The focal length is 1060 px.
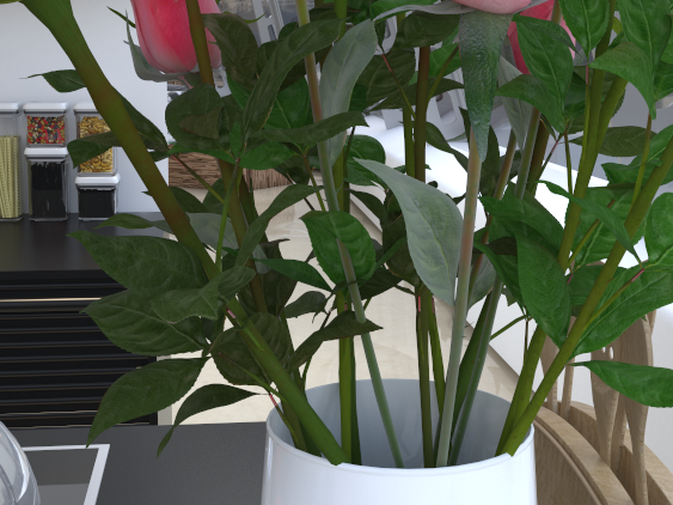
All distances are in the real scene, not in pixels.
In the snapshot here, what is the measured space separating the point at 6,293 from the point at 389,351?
269cm

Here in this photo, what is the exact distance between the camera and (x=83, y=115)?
2.78 meters

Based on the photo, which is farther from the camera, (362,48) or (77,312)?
(77,312)

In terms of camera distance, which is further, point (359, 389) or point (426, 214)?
point (359, 389)

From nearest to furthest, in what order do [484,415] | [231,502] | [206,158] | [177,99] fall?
[177,99] → [484,415] → [231,502] → [206,158]

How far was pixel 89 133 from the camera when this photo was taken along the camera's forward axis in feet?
9.17

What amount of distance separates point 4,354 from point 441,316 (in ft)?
11.0

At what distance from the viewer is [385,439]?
21.5 inches

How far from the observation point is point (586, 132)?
1.39 feet

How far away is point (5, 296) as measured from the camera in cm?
221

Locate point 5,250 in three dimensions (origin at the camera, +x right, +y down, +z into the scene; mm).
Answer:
(-751, -5, 2411)

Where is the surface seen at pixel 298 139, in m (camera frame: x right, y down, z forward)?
(-0.01, -0.04, 0.34)

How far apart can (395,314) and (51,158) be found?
9.34ft

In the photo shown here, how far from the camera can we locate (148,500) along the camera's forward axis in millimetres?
1087

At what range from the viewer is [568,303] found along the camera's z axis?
1.43 ft

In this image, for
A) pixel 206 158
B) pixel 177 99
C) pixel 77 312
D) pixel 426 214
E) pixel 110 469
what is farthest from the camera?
pixel 206 158

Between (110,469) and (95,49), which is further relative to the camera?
(95,49)

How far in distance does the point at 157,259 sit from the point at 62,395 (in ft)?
6.57

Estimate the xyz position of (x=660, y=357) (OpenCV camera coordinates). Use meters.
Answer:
(0.87, 0.28, 2.86)

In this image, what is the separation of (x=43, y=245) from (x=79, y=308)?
12.9 inches

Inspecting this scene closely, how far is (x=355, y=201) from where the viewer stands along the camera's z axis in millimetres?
8840

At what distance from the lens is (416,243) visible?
14.1 inches

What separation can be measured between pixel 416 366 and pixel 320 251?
13.4 feet
